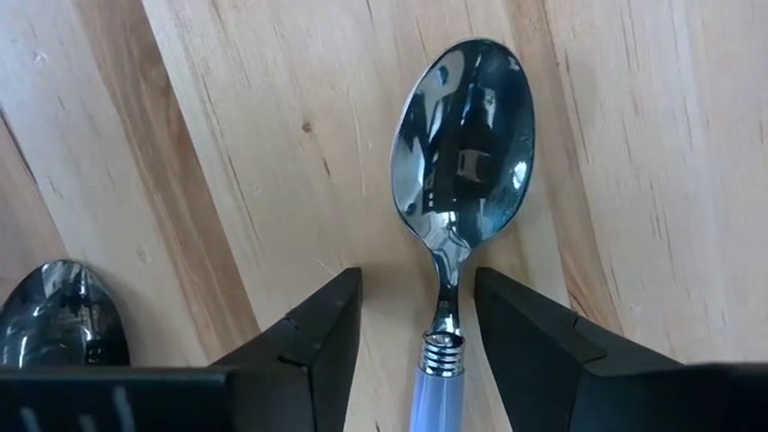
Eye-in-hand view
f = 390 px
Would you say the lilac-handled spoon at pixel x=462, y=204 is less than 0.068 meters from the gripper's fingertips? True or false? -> true
